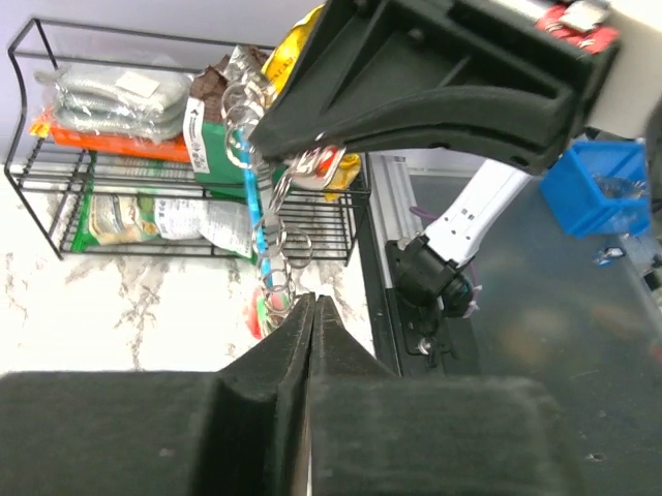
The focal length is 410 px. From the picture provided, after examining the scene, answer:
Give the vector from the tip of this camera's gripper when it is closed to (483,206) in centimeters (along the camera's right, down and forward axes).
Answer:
(17.6, -7.2, 30.8)

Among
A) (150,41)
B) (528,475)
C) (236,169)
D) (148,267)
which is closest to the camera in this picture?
(528,475)

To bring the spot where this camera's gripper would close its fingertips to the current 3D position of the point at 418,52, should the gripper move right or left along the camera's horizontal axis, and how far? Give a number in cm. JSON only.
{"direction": "right", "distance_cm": 3.9}

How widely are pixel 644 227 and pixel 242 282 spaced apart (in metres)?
0.785

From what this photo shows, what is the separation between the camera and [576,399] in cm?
60.1

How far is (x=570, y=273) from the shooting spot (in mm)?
733

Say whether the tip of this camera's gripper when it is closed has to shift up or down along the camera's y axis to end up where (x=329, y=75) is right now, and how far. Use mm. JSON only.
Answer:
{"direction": "up", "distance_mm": 92}

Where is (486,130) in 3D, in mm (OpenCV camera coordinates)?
(56, -45, 149)

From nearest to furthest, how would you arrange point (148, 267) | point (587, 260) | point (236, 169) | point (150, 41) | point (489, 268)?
point (236, 169) → point (150, 41) → point (148, 267) → point (489, 268) → point (587, 260)

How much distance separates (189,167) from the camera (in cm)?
55.1

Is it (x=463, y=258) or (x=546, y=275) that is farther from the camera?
(x=546, y=275)

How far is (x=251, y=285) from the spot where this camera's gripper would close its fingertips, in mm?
480

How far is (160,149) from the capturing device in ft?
1.705

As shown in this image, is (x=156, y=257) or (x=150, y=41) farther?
(x=156, y=257)

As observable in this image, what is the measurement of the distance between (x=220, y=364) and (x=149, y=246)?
0.216 m

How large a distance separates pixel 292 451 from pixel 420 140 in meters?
0.133

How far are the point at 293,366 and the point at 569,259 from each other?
0.806 m

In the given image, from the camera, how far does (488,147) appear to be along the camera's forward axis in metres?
0.155

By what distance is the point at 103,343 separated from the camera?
20.90 inches

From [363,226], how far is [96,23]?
485 millimetres

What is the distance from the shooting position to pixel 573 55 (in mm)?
112

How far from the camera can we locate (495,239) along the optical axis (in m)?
0.747

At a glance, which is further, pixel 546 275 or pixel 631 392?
pixel 546 275

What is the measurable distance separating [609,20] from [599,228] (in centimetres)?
78.8

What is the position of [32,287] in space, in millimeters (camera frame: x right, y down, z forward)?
(-417, 48, 554)

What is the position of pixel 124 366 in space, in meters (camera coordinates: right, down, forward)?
(-0.271, 0.147, 0.520)

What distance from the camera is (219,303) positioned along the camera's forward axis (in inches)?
23.23
